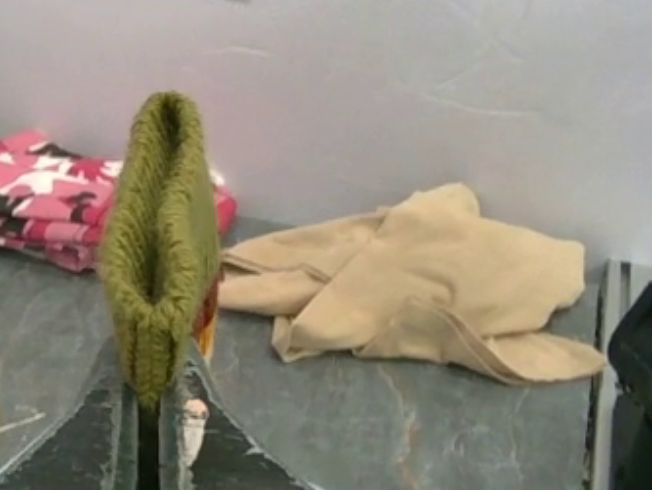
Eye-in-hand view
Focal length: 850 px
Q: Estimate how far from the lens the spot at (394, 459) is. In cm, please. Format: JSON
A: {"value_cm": 60.3}
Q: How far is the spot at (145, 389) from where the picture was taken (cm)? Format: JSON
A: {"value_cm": 11.2}
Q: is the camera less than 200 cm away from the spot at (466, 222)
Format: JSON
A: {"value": true}
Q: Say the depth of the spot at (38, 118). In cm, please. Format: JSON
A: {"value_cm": 95.9}
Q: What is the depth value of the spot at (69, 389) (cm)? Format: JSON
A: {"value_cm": 63.5}
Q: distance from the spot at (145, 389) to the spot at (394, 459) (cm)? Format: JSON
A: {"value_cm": 51.2}
